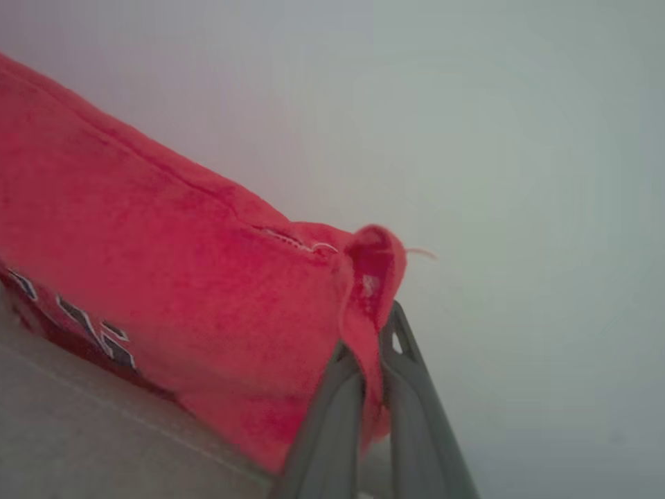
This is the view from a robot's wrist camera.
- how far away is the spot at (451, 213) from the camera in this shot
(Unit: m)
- roughly 0.169m
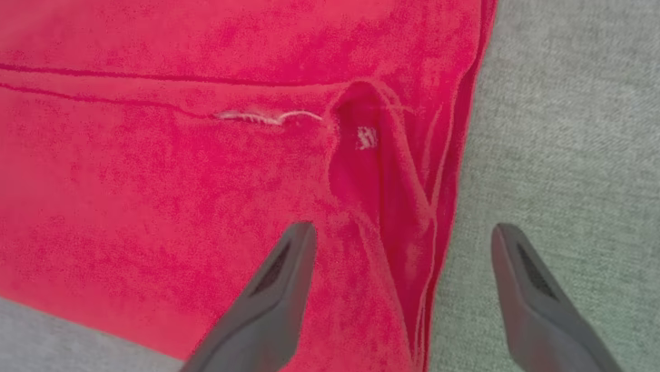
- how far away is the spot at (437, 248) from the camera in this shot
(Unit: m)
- roughly 0.128m
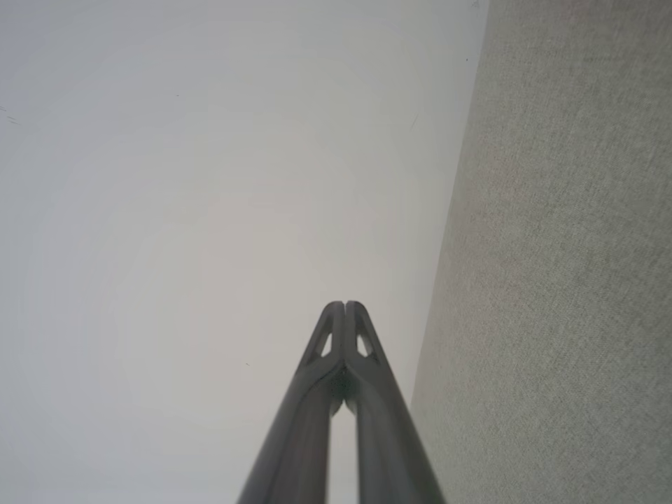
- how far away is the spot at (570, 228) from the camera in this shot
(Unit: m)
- roughly 0.174m
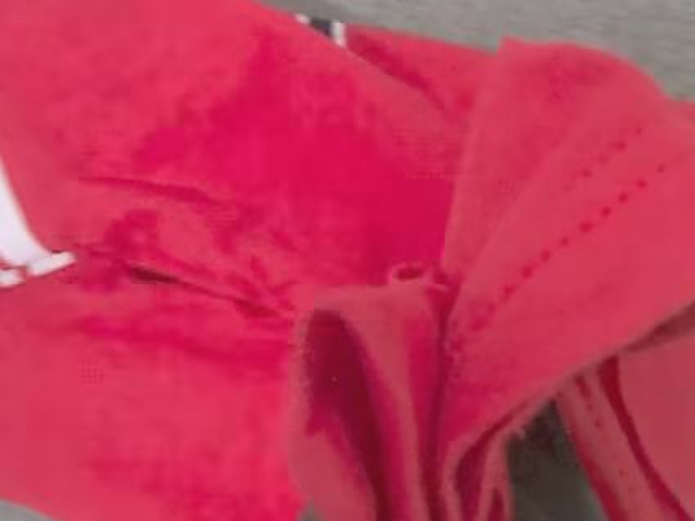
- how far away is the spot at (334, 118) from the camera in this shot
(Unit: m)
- roughly 0.180m
